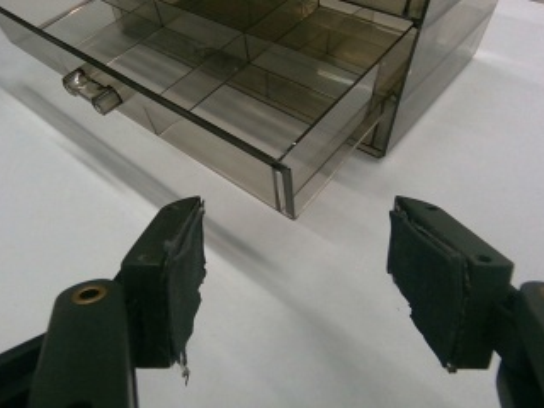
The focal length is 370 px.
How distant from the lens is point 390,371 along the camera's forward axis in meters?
0.134

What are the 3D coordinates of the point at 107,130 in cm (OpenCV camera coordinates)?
(-9.9, -4.5, 22.1)

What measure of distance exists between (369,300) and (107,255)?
0.382 feet

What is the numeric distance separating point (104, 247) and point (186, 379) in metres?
0.074

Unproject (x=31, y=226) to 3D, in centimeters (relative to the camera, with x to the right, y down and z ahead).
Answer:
(-11.7, 1.1, 17.7)

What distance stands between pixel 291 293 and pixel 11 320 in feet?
0.378

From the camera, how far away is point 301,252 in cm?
16.6

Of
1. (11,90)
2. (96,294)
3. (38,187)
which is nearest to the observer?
(96,294)

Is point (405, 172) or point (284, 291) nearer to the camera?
point (284, 291)

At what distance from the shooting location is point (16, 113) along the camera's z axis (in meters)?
0.234

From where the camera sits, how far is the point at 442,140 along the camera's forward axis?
0.683 ft

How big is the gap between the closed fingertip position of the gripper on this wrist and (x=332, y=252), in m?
0.058

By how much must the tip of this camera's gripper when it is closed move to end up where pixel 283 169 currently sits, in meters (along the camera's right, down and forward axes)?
(-0.004, -0.017, 0.003)

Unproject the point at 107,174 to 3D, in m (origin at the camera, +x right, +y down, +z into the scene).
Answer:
(-0.089, -0.016, 0.198)

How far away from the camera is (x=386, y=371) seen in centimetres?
13.4

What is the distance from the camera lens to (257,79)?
24.4 cm

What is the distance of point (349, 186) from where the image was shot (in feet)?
0.620

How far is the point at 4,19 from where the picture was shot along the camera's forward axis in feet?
0.701

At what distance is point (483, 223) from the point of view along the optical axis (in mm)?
173

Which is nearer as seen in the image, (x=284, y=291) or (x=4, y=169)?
(x=284, y=291)

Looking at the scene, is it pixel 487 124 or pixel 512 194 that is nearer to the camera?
pixel 512 194

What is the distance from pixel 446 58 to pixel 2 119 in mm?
267

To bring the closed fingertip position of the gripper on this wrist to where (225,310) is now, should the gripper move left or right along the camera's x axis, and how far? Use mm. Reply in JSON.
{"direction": "left", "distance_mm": 26}

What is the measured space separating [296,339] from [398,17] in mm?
134

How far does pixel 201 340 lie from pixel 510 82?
9.69 inches

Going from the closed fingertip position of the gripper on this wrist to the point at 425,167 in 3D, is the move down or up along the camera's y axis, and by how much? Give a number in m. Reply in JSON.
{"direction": "up", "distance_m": 0.026}

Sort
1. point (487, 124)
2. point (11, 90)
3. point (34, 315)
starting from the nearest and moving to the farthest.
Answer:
point (34, 315) → point (487, 124) → point (11, 90)
